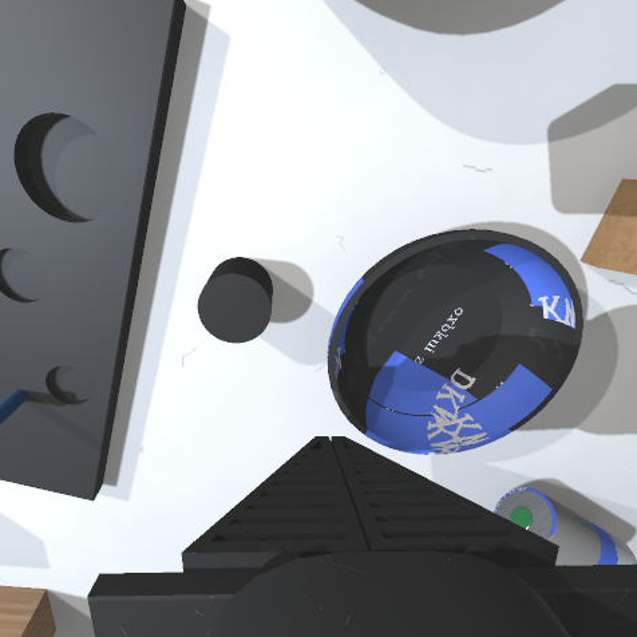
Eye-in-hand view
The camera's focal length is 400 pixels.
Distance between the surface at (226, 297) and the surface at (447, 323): 8.9 cm
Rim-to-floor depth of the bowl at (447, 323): 2.2 cm
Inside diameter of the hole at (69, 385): 1.9 cm
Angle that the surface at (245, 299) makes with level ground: 0 deg
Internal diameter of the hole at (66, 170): 3.3 cm
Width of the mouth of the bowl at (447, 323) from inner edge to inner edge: 8.3 cm
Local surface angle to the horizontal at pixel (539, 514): 90 deg
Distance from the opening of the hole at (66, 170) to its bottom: 0.8 cm
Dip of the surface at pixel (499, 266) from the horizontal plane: 43 deg
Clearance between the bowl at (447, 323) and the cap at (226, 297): 2.2 cm
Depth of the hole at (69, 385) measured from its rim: 0.4 cm
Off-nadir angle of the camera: 22 deg
